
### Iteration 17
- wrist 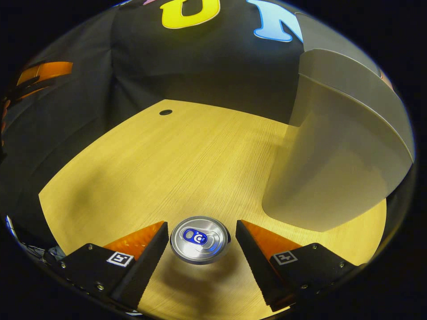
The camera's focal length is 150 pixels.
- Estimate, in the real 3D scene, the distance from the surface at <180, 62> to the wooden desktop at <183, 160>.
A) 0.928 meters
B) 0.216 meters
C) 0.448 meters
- C
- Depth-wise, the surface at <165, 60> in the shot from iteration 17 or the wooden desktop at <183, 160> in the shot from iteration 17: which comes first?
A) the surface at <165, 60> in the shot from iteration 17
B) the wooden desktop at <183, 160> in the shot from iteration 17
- B
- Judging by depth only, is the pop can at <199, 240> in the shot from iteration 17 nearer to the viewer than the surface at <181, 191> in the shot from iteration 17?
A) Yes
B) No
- A

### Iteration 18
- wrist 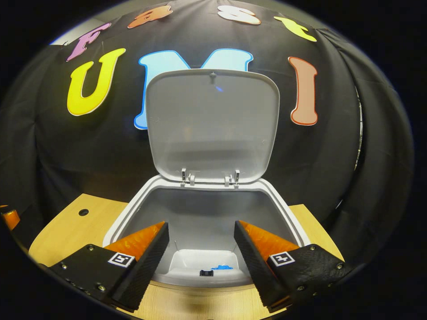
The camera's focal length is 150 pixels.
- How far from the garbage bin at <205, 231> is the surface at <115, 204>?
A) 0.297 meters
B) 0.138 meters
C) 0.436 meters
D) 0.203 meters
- C
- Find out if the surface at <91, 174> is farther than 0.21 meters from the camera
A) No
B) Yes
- B
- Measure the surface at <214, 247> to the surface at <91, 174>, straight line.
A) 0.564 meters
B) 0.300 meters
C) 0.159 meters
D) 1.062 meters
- A

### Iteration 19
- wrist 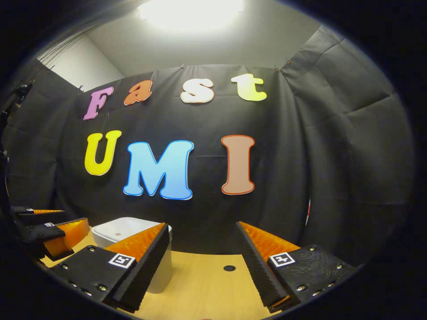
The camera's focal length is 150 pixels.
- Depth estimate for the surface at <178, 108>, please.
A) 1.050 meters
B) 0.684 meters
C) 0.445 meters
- B
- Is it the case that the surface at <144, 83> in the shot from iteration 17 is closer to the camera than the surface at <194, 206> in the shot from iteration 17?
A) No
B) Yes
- A
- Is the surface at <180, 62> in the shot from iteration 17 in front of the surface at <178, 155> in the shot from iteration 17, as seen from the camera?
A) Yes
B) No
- B
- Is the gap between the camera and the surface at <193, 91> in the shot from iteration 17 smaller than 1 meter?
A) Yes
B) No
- A
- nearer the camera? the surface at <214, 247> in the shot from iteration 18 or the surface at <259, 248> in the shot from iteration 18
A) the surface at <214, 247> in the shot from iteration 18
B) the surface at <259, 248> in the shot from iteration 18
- B
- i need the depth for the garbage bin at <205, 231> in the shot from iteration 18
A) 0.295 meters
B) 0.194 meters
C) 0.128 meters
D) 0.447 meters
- A
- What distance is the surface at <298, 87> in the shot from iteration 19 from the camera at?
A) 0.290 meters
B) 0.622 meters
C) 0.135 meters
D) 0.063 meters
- B
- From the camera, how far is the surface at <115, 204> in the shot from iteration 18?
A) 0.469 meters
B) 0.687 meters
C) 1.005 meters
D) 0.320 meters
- A
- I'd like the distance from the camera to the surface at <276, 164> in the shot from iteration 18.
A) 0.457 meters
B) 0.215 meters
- A
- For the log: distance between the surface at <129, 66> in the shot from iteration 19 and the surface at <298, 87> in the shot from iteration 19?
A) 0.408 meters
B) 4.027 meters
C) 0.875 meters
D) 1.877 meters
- D
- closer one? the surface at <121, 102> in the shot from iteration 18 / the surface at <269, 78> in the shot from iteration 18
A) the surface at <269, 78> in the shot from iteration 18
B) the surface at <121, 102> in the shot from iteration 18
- A
